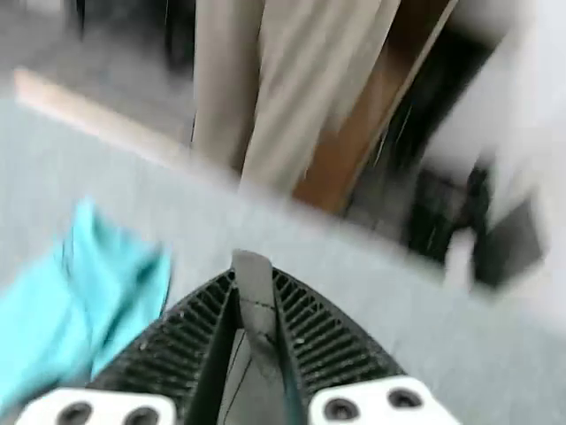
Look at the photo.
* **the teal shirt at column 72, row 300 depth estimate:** 43 centimeters
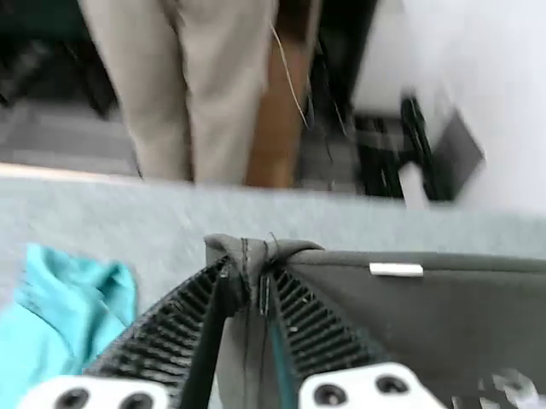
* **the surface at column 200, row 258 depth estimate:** 52 centimeters
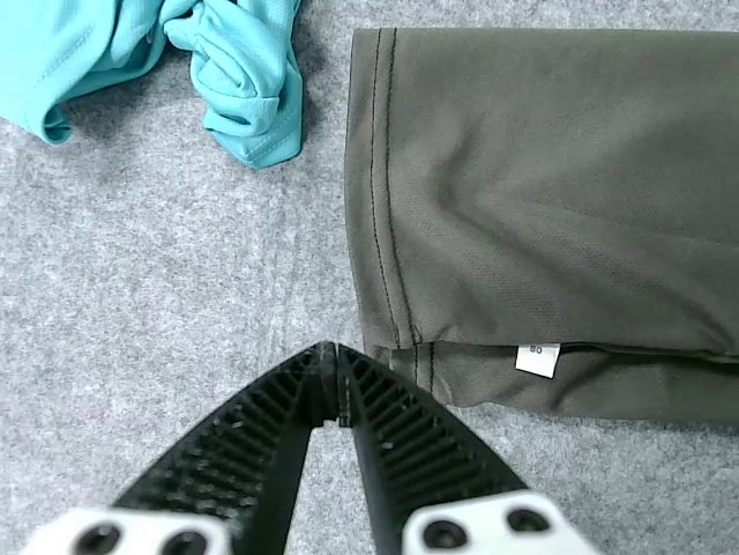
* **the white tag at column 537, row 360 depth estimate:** 21 centimeters
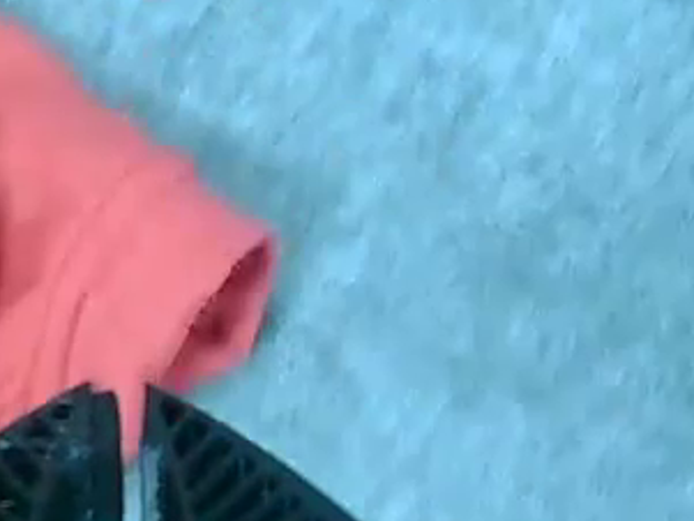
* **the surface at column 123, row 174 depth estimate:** 20 centimeters
